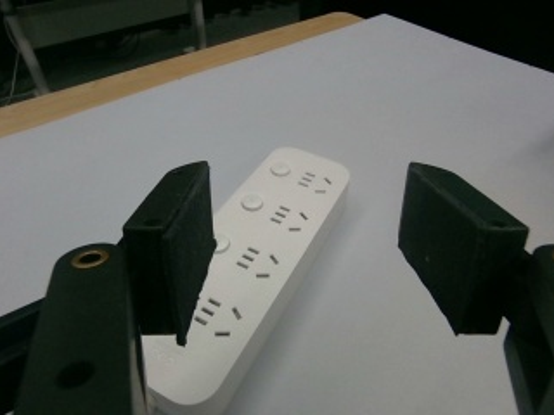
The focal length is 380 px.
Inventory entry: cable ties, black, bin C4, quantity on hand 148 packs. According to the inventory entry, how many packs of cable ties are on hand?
148 packs
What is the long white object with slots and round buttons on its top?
A power strip
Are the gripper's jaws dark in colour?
Yes, the gripper's jaws are dark.
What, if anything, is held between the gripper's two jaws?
Nothing
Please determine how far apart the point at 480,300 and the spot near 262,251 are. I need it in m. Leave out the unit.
0.163
